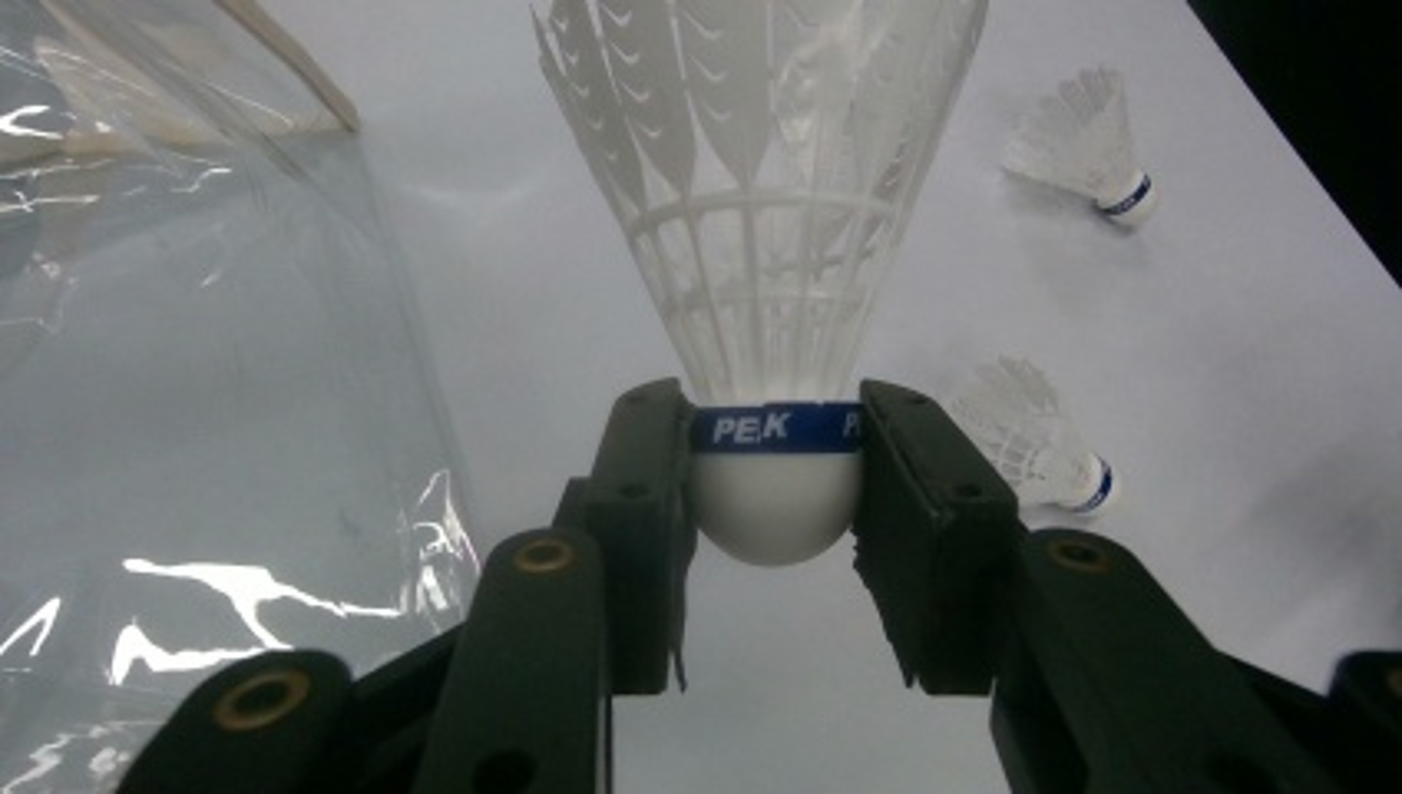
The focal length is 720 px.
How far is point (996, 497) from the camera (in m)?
0.073
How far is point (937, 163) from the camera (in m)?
0.370
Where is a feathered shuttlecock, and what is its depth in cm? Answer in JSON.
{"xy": [1006, 408], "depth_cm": 30.6}
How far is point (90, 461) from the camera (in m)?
0.221
